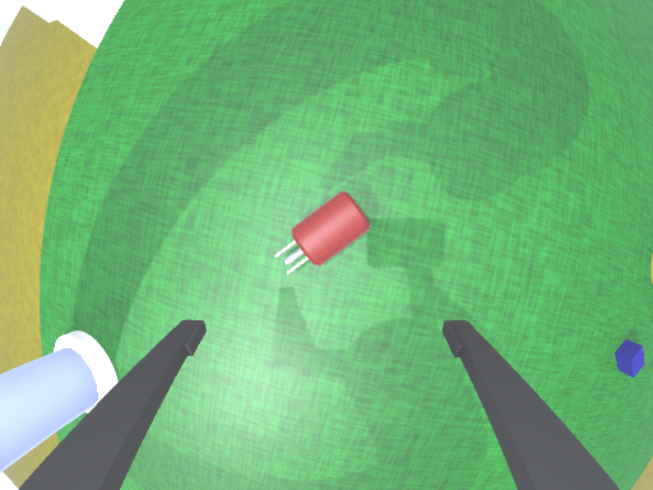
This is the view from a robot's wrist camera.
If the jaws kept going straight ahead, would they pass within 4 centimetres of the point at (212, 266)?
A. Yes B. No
B. No
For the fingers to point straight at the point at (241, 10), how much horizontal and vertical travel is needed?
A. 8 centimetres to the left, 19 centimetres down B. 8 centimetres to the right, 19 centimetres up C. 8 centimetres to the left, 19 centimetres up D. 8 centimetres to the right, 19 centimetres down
C. 8 centimetres to the left, 19 centimetres up
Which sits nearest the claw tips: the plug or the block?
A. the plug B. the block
A. the plug
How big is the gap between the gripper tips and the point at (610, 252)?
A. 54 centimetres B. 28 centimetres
B. 28 centimetres
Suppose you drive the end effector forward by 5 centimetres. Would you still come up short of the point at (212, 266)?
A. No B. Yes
B. Yes
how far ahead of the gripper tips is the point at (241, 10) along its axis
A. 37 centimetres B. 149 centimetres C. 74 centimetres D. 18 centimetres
D. 18 centimetres
